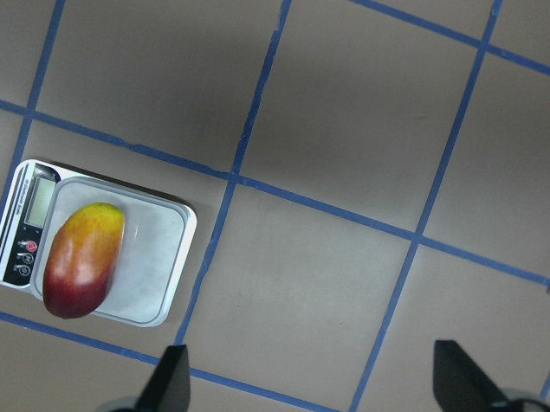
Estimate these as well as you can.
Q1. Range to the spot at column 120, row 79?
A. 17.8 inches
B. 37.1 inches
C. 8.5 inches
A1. A

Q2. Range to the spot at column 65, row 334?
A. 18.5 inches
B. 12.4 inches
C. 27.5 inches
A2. A

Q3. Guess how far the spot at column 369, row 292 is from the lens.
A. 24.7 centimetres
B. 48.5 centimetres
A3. B

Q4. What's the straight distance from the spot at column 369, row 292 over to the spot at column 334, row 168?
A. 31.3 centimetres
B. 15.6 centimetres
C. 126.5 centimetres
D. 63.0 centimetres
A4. B

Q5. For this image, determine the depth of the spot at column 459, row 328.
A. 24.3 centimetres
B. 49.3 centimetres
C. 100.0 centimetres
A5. B

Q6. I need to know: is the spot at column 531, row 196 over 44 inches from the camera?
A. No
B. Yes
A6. A

